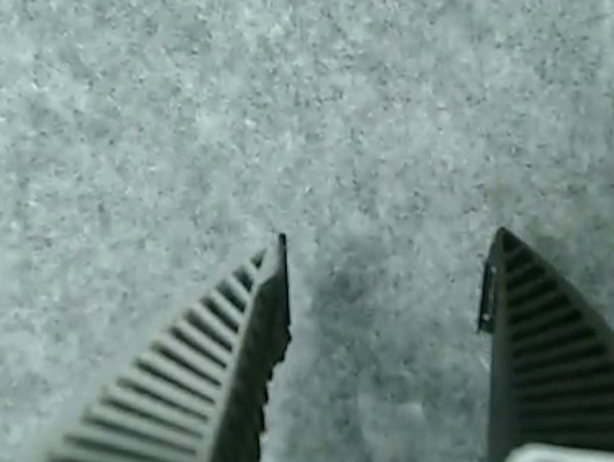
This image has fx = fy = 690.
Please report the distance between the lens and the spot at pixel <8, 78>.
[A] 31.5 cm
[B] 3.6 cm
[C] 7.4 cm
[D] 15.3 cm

[D] 15.3 cm

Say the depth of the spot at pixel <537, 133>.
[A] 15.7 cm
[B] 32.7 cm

[A] 15.7 cm

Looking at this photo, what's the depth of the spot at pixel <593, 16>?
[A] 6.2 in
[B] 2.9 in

[A] 6.2 in

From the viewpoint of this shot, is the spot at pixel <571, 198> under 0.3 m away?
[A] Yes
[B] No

[A] Yes

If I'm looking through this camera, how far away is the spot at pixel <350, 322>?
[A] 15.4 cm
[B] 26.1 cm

[A] 15.4 cm

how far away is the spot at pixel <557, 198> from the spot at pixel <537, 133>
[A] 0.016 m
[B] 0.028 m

[A] 0.016 m

